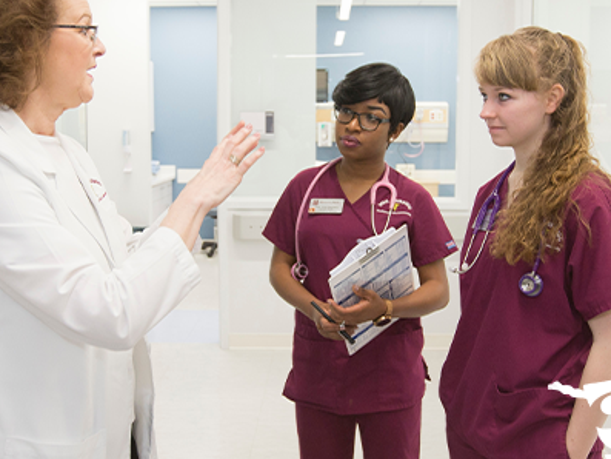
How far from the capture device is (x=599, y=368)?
133 centimetres

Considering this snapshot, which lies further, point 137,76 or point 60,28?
point 137,76

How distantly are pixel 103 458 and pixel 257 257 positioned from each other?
351 cm

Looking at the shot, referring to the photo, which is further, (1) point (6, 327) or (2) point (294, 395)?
(2) point (294, 395)

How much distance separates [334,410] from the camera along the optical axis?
72.2 inches

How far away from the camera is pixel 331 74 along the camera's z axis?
15.3 feet

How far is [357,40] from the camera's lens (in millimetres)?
4705

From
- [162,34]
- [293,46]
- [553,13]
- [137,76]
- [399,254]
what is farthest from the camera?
[162,34]

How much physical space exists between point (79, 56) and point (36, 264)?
15.7 inches

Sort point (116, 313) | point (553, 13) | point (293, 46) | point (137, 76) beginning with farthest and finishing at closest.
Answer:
point (137, 76) > point (293, 46) > point (553, 13) > point (116, 313)

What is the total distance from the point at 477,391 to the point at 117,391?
75 cm

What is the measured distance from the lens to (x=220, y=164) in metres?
1.23

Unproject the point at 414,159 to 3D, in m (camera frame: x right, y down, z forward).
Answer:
(0.75, -0.49, 4.77)

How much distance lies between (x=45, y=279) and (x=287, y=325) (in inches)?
150

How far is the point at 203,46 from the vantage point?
836 cm

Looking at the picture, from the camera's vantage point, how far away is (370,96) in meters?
1.89

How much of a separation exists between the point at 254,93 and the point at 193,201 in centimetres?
355

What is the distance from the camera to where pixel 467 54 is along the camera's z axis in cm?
450

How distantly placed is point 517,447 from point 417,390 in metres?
0.51

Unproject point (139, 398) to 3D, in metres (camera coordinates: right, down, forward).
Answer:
(-0.33, 0.34, 1.37)

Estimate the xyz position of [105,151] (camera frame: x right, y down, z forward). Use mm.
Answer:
(-2047, -795, 6957)

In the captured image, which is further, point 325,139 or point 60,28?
point 325,139

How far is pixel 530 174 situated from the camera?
57.6 inches
